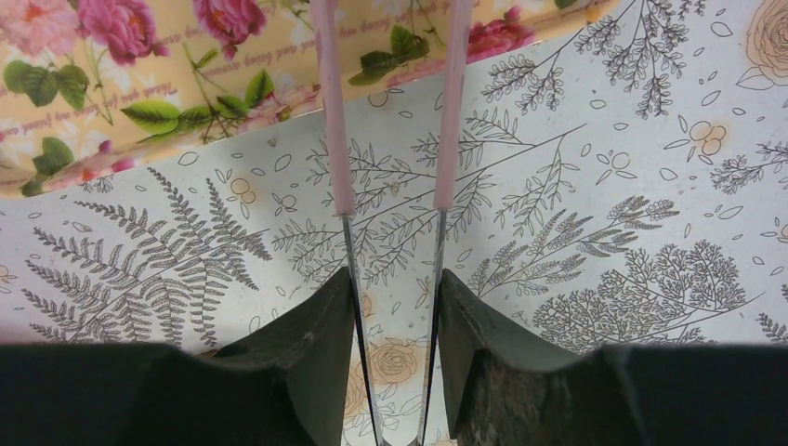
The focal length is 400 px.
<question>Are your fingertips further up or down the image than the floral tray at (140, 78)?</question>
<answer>down</answer>
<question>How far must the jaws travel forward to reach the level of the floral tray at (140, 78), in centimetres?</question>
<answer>8</answer>
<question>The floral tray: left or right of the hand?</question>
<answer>left</answer>
